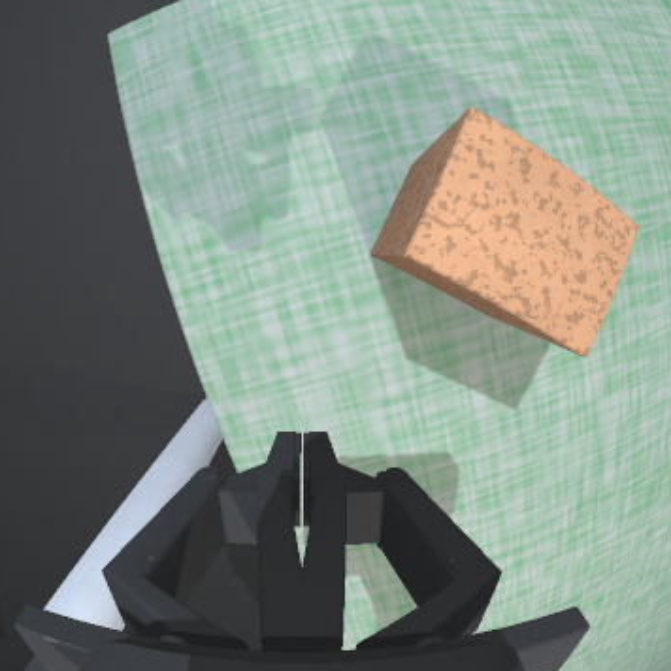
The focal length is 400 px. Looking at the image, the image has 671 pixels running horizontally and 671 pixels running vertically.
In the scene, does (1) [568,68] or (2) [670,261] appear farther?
(2) [670,261]

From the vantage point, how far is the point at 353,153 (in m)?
0.202

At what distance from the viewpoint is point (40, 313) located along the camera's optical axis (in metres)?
0.888

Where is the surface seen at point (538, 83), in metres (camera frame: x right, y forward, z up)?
(0.129, 0.193, 0.155)

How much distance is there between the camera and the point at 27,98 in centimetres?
75.7

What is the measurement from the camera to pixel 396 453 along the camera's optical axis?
0.238 metres

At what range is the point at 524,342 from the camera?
0.226 m

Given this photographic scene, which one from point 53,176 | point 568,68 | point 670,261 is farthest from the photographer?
point 53,176

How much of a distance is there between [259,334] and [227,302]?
0.025 m

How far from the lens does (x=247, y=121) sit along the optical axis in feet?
0.643

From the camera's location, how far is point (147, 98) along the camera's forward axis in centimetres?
19.0

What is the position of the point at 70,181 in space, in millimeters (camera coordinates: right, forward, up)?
(-680, 821, 399)

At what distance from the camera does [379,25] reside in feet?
0.607

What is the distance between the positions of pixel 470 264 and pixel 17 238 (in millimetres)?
1198

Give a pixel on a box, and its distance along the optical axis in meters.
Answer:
[509,232], 0.118 meters

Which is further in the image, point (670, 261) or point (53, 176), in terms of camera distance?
point (53, 176)

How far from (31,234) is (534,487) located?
1.200 metres

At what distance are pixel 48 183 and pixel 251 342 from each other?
40.02 inches
